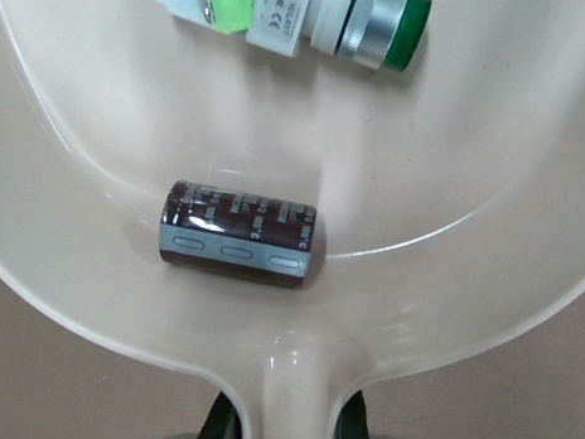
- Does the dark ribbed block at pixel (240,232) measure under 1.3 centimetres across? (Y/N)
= N.
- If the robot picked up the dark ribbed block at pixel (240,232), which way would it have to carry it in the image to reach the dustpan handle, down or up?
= down
